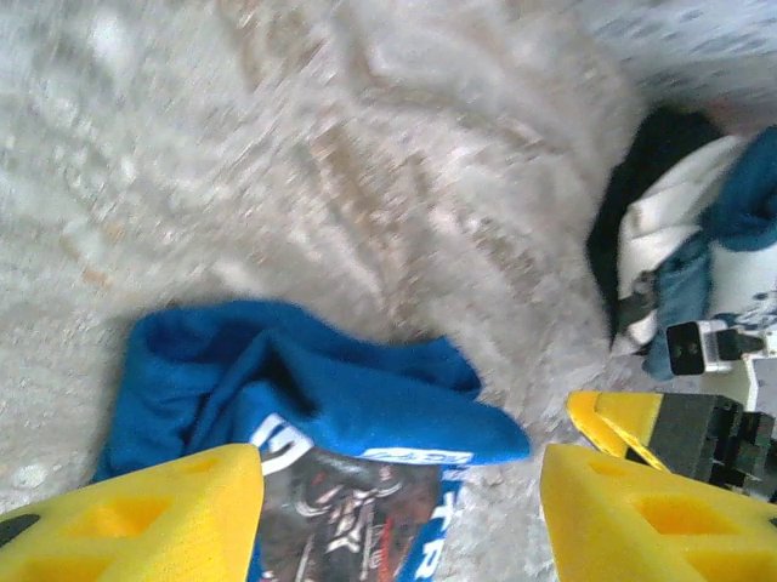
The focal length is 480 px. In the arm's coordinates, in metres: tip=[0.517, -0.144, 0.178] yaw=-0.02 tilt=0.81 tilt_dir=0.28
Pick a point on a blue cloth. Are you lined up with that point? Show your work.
Blue cloth: pixel (211, 372)
Spot straight below the gripper: (145, 319)
Error right in the image ≈ 0.021 m
Error up in the image ≈ -0.027 m
Image right, in the arm's axes = (cos(yaw), sin(yaw)) = (cos(-0.02), sin(-0.02)) = (1.000, -0.020)
Image up, in the arm's axes = (-sin(yaw), cos(yaw)) = (0.020, 1.000)
Move = error right × image right + error up × image up = 0.021 × (1.000, -0.020) + (-0.027) × (0.020, 1.000) = (0.020, -0.027) m
Target = tip + move = (0.517, -0.144) + (0.020, -0.027) = (0.537, -0.171) m
Distance to move = √(0.020² + (-0.027)²) = 0.034 m
Lined up (within 0.02 m)? 0.034 ≥ 0.02, so no
